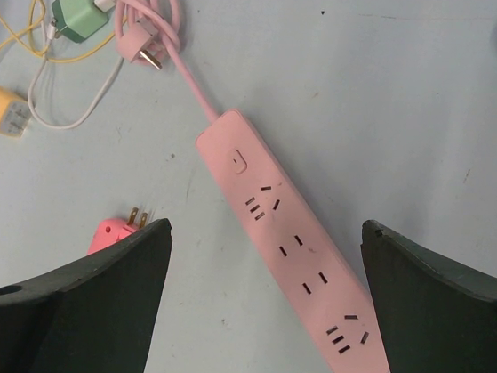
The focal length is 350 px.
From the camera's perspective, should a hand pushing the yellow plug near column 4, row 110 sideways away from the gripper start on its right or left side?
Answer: Right.
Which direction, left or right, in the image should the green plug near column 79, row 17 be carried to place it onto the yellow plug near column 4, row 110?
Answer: Left.
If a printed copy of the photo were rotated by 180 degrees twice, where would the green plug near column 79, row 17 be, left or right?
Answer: Left.
